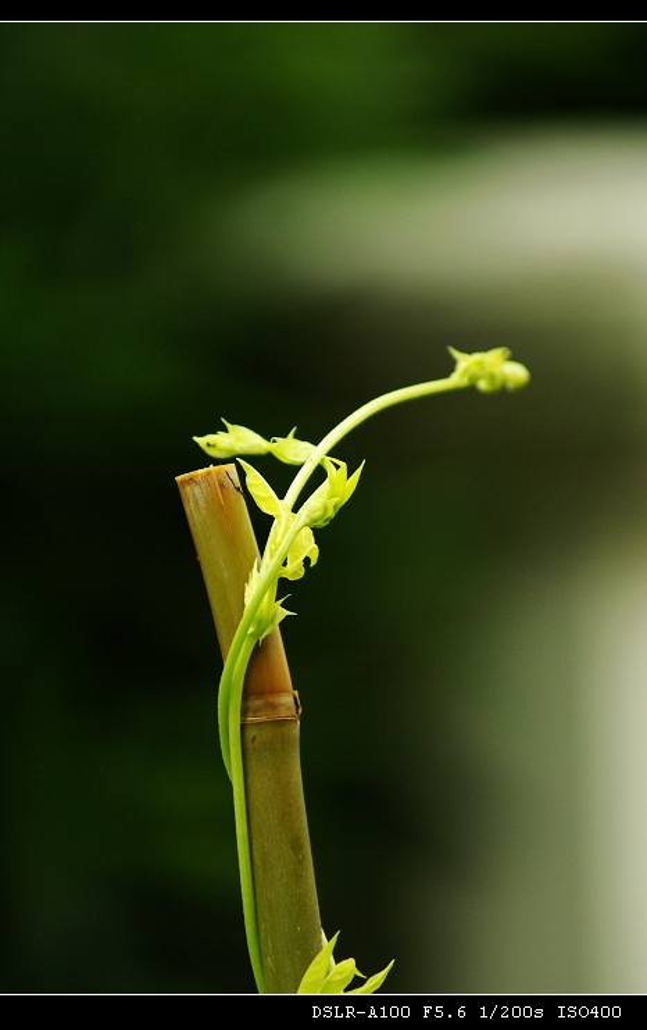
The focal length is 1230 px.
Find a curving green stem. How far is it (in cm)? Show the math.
Location: (246, 642)
Endpoints: (257, 986), (457, 353)
Span in the image = √((457 - 257)² + (986 - 353)²) = 664 px
Actual span ≈ 13.5 cm
Distance from the camera = focal length × actual span / span in the image = 1230 × 13.5 / 664 = 25.0 cm
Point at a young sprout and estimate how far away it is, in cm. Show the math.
Location: (293, 564)
Endpoints: (260, 986), (376, 397)
Span in the image = √((376 - 260)² + (986 - 397)²) = 600 px
Actual span ≈ 12.4 cm
Distance from the camera = focal length × actual span / span in the image = 1230 × 12.4 / 600 = 25.4 cm
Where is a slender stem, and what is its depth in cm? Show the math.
Location: (243, 814)
Endpoints: (243, 642), (260, 991)
Span in the image = √((260 - 243)² + (991 - 642)²) = 349 px
Actual span ≈ 7.4 cm
Distance from the camera = focal length × actual span / span in the image = 1230 × 7.4 / 349 = 26.1 cm
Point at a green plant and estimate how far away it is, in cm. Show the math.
Location: (267, 625)
Endpoints: (261, 991), (345, 419)
Span in the image = √((345 - 261)² + (991 - 419)²) = 578 px
Actual span ≈ 12.1 cm
Distance from the camera = focal length × actual span / span in the image = 1230 × 12.1 / 578 = 25.7 cm
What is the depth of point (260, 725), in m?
0.260
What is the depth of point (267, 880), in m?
0.259
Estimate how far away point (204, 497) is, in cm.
26.2
